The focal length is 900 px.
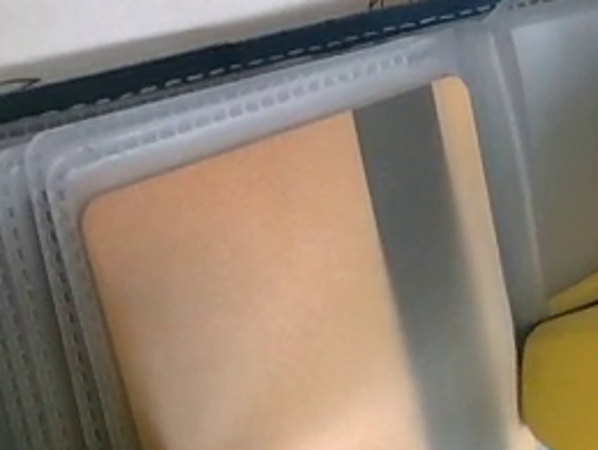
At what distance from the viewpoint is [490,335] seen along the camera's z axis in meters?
0.119

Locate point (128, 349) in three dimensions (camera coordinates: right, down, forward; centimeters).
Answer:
(-1.7, 1.2, 8.9)

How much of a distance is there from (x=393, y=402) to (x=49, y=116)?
0.052m

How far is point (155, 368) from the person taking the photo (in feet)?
0.297

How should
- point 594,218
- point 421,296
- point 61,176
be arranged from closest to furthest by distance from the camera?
point 61,176 < point 421,296 < point 594,218

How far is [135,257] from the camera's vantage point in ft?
0.292

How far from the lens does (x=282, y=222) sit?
0.324 ft

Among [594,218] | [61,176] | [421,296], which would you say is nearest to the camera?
[61,176]

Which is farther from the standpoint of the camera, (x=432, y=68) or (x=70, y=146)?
(x=432, y=68)

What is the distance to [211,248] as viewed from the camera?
0.307 feet

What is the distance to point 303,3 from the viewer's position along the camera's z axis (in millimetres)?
116

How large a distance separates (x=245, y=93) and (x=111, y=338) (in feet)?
0.101

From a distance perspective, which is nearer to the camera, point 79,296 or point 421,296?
point 79,296

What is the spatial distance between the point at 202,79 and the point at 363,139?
0.020m

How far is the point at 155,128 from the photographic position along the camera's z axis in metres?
0.092

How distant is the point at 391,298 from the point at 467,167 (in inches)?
0.80

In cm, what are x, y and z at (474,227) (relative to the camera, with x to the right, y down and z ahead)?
(2.1, 0.0, 11.6)

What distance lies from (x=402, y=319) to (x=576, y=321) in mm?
24

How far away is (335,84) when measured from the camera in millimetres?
106

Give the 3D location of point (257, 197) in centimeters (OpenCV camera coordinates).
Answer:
(-0.5, -0.3, 9.7)

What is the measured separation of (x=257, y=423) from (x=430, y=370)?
0.025m

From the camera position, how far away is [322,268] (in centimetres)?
10.2
